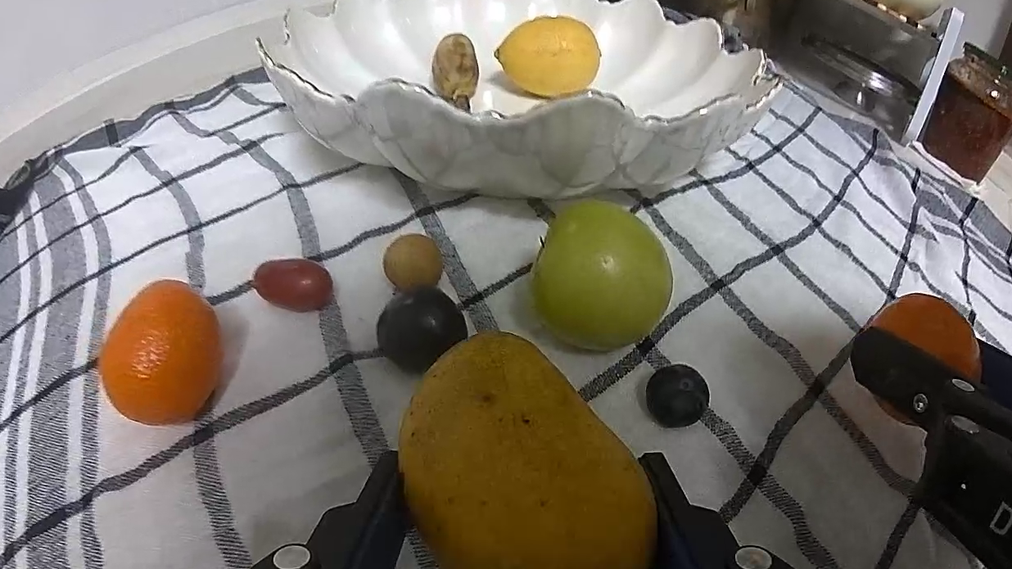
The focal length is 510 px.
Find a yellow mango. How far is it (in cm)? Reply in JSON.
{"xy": [525, 496], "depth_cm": 8.9}
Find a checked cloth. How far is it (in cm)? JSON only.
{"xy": [761, 300], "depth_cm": 20.2}
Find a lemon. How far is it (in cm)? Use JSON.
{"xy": [548, 56], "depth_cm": 26.5}
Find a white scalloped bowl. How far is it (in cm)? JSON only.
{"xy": [666, 101], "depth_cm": 29.7}
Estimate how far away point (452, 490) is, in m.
0.09
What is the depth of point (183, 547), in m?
0.11
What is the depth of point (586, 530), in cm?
8.5
